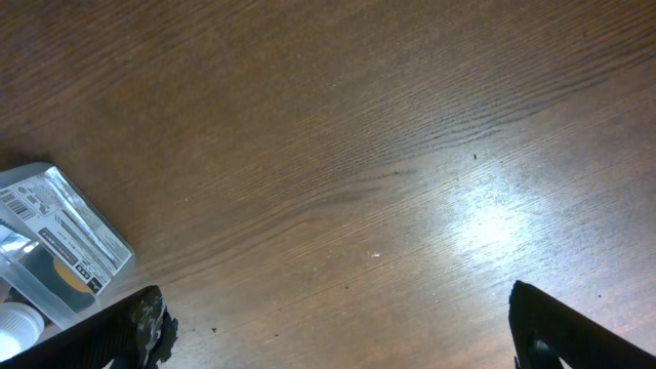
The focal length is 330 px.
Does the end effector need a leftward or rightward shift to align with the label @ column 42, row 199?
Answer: left
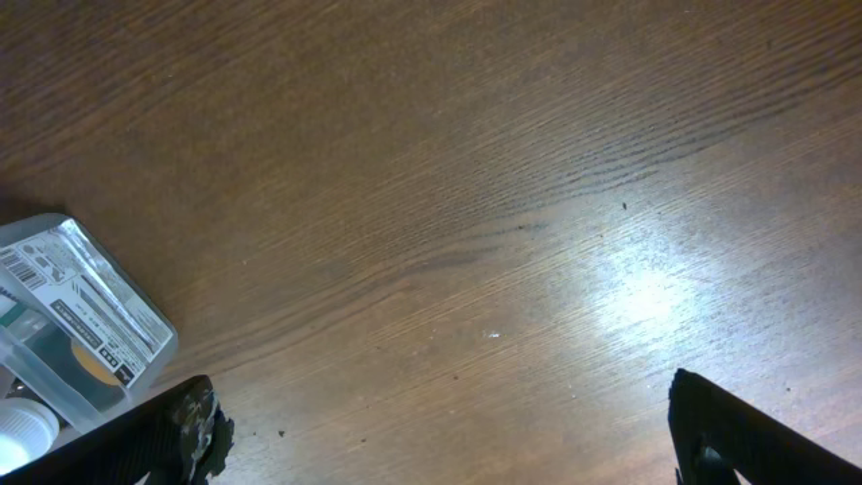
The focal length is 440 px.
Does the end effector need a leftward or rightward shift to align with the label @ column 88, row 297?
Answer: left
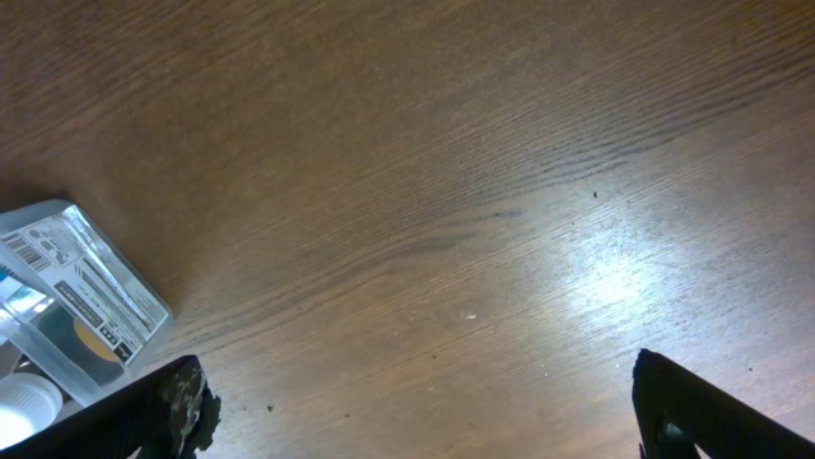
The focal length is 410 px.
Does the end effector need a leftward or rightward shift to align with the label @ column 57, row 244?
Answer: left
